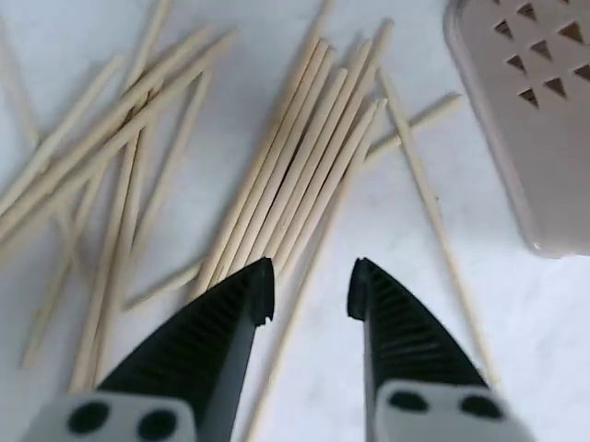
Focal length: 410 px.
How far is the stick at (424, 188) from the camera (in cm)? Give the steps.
Actual span ≈ 17.2 cm
Edges: (380, 69), (498, 384)
Apparent span = √((498 - 380)² + (384 - 69)²) = 336 px
Distance from the camera = focal length · actual span / apparent span = 410 · 17.2 / 336 = 21.0 cm
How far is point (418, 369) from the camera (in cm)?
8.6
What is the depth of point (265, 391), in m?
0.201
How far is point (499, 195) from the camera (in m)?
0.215
